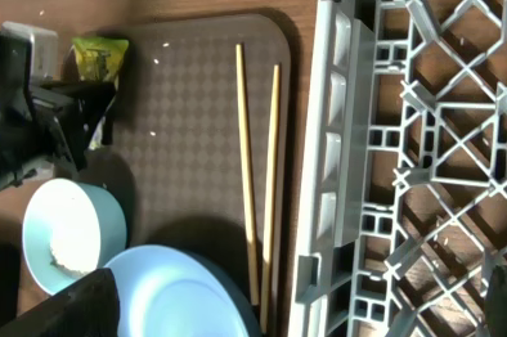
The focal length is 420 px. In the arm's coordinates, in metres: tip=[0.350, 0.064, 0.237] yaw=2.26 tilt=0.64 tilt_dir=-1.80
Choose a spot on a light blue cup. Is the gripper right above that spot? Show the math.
Light blue cup: at (71, 205)
Going straight down, the gripper lands at: (438, 217)
Offset right in the image ≈ -0.375 m
Offset up in the image ≈ -0.003 m
Image right, in the arm's axes = (cos(yaw), sin(yaw)) = (cos(2.26), sin(2.26)) = (-0.636, 0.772)
Image up, in the arm's axes = (-sin(yaw), cos(yaw)) = (-0.772, -0.636)
Move = offset right * image right + offset up * image up = -0.375 * (-0.636, 0.772) + (-0.003) * (-0.772, -0.636) = (0.241, -0.288) m
New position = tip + move = (0.350, 0.064) + (0.241, -0.288) = (0.591, -0.224) m
Length of the move = sqrt(0.241^2 + (-0.288)^2) = 0.376 m
Lined up (within 0.02 m)? 0.376 >= 0.02, so no
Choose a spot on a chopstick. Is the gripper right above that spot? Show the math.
Chopstick: at (239, 53)
Going straight down, the gripper lands at: (438, 217)
Offset right in the image ≈ -0.175 m
Offset up in the image ≈ 0.143 m
Image right, in the arm's axes = (cos(yaw), sin(yaw)) = (cos(2.26), sin(2.26)) = (-0.636, 0.772)
Image up, in the arm's axes = (-sin(yaw), cos(yaw)) = (-0.772, -0.636)
Move = offset right * image right + offset up * image up = -0.175 * (-0.636, 0.772) + 0.143 * (-0.772, -0.636) = (0.001, -0.226) m
New position = tip + move = (0.350, 0.064) + (0.001, -0.226) = (0.351, -0.162) m
Length of the move = sqrt(0.001^2 + (-0.226)^2) = 0.226 m
Lined up (within 0.02 m)? 0.226 >= 0.02, so no
